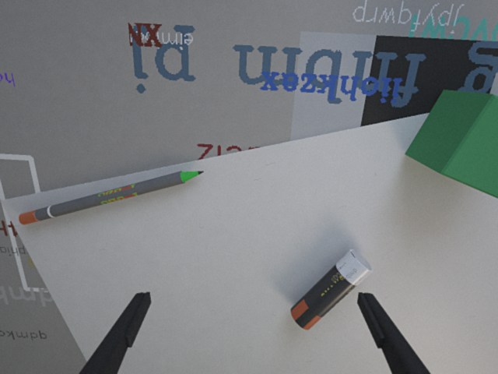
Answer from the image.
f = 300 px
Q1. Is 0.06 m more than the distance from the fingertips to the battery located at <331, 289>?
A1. no

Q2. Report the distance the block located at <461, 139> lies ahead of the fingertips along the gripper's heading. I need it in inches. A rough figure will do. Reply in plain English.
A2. Projected onto the approach axis, the distance from the fingertips to the block located at <461, 139> comes to 2 in.

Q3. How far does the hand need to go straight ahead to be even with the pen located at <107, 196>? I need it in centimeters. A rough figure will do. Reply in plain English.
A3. Along where the gripper points, the separation between its tips and the pen located at <107, 196> is 10 cm.

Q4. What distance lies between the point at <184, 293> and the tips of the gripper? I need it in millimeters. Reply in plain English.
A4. The separation between the fingertips and the point at <184, 293> measures 147 mm.

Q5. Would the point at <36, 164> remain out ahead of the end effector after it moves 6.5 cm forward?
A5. yes

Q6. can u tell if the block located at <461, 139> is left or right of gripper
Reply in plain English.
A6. Relative to my fingers, the block located at <461, 139> is on my right.

